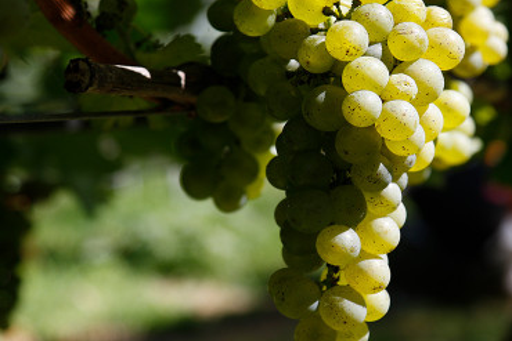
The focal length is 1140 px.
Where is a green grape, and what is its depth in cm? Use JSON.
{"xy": [295, 296], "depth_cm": 34.7}
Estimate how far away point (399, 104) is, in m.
0.345
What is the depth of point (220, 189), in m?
0.425
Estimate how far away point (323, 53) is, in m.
0.354
